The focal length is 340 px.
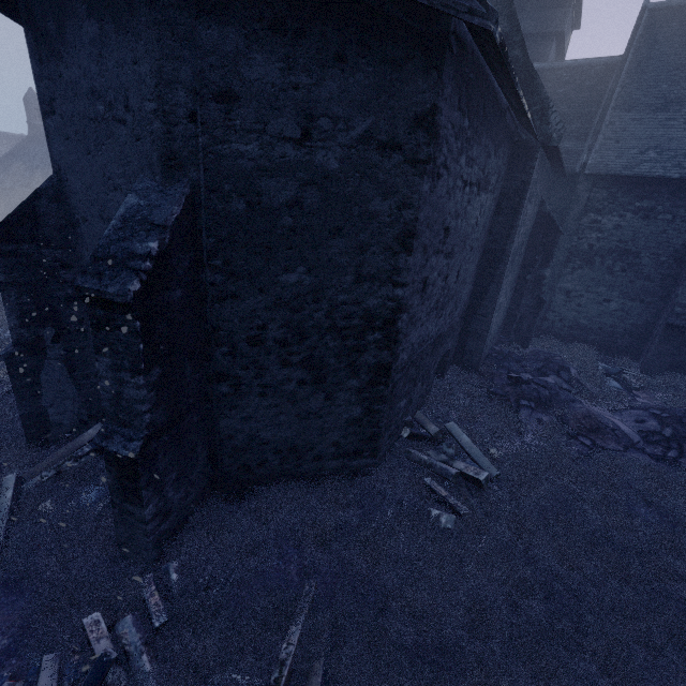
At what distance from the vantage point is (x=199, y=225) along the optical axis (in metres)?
4.20

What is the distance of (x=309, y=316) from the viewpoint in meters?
5.07

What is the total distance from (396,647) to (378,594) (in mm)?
629

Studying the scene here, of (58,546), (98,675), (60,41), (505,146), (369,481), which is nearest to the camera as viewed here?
(98,675)

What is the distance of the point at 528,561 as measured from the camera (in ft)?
18.5

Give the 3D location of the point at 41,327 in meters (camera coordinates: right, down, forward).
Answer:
(-5.08, -0.26, 5.77)

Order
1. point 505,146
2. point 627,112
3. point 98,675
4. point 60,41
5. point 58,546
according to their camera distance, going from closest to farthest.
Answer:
point 98,675, point 60,41, point 58,546, point 505,146, point 627,112

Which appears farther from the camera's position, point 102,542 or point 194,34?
point 102,542

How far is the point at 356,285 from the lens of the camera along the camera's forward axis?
5082 millimetres

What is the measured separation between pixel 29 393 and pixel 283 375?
467 cm

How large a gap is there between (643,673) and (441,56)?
307 inches

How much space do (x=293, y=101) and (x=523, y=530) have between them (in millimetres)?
7302

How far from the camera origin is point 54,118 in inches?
192

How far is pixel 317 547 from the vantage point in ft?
17.8

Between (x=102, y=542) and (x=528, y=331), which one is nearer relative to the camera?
(x=102, y=542)

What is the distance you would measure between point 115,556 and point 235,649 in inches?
88.4

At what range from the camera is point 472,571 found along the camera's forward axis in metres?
5.04

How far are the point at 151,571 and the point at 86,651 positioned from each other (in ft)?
3.07

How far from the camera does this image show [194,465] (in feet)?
17.1

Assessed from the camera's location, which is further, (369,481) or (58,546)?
(369,481)

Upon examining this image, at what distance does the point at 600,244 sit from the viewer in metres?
13.5

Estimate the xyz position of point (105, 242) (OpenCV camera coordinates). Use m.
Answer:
(-2.58, -1.09, 3.73)

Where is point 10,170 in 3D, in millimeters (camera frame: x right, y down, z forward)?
(-35265, -18229, 36344)
